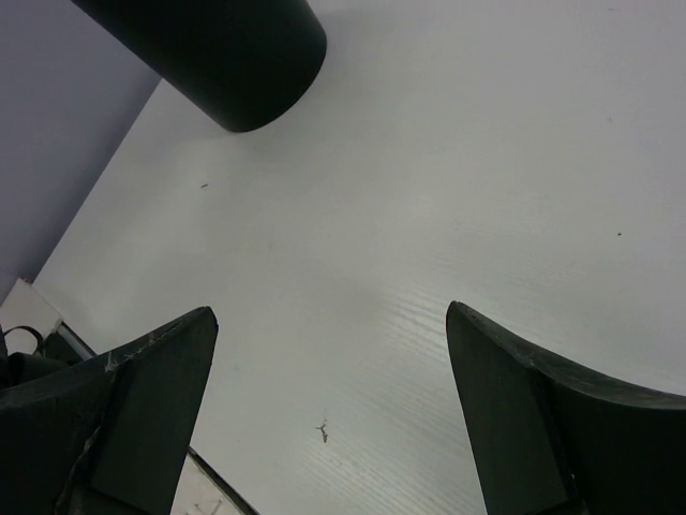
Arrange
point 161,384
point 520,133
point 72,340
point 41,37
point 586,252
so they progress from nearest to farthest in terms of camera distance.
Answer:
point 161,384 < point 586,252 < point 520,133 < point 72,340 < point 41,37

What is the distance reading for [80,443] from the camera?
75 millimetres

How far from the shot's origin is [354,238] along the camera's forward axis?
0.361 metres

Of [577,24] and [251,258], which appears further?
[251,258]

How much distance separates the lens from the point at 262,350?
0.363m

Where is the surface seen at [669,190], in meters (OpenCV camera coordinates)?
(0.196, -0.042, 0.252)

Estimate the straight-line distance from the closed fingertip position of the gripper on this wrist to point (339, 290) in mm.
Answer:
198

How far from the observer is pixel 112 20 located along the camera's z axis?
351mm

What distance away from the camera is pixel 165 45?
1.222ft

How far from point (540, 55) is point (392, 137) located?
0.135 meters

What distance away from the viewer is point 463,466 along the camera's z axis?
0.248 meters

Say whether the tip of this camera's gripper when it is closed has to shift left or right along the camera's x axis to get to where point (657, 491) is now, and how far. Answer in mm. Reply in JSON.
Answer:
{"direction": "right", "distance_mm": 45}

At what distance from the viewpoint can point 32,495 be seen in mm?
66

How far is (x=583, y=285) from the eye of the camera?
255mm

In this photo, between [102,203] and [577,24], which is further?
[102,203]

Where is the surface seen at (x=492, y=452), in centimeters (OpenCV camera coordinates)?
(3.6, 4.7, 10.4)

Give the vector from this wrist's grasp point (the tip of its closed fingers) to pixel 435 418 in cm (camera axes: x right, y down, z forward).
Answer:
(6.3, 8.1, 11.8)

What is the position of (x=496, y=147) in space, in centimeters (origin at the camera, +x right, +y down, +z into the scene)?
(11.7, -8.7, 32.6)

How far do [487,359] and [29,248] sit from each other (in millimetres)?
765

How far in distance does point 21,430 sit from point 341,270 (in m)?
0.296

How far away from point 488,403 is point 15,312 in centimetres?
74.6

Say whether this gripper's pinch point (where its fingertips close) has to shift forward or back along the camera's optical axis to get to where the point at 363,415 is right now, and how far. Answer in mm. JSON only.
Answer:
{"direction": "forward", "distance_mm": 143}

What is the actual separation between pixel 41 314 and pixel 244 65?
17.93 inches

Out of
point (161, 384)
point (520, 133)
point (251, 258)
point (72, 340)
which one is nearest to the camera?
point (161, 384)

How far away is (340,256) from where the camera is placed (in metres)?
0.360

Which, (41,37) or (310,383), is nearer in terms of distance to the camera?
(310,383)
